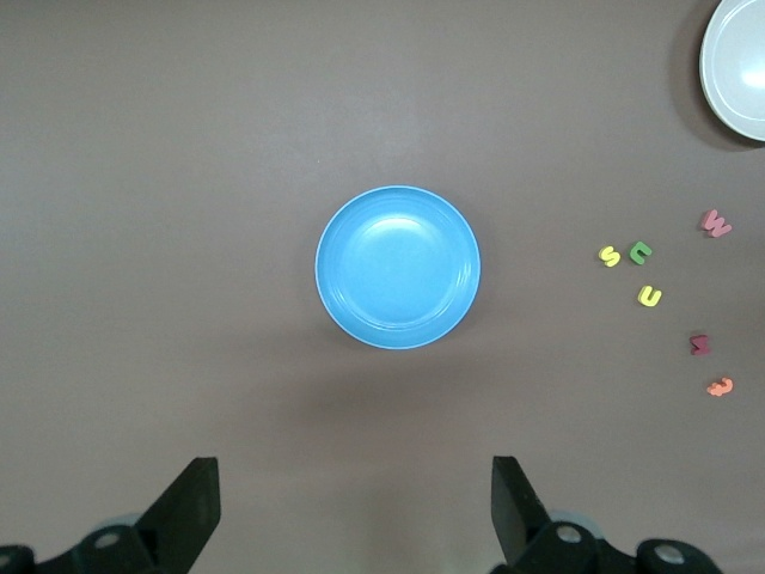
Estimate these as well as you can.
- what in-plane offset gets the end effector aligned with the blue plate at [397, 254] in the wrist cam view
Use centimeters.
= right 2.3 and up 7.3
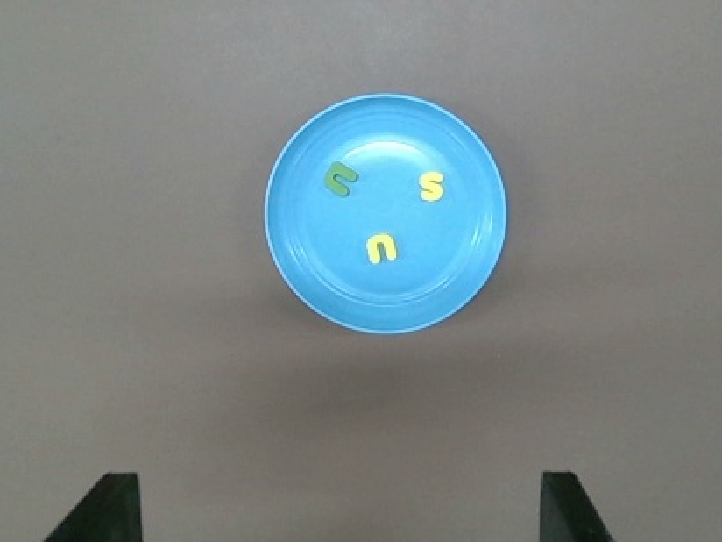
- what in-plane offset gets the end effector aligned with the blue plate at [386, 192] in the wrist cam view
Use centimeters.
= right 1.0 and up 5.9
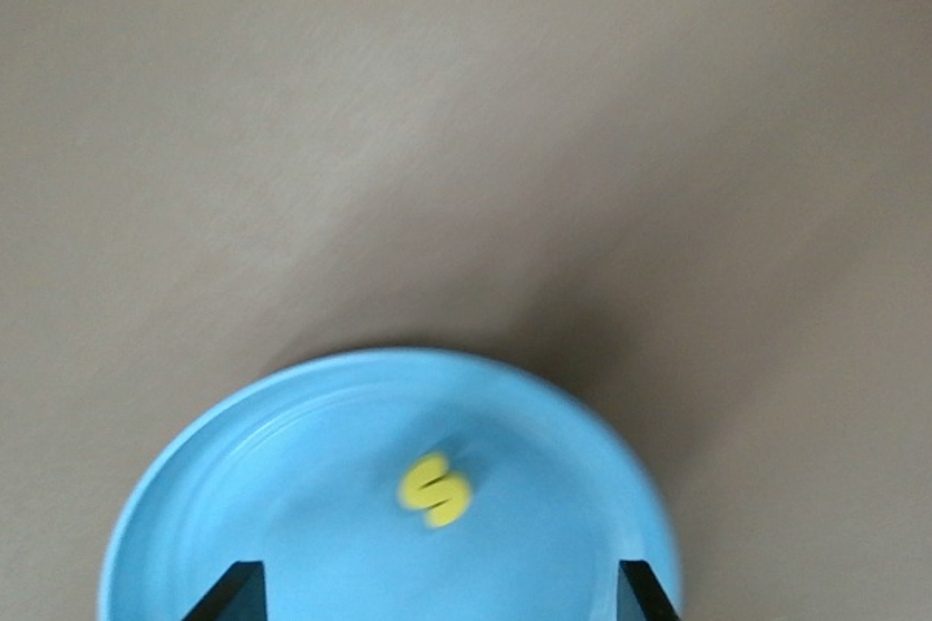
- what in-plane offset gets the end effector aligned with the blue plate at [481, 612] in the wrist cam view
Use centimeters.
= right 1.0 and down 4.3
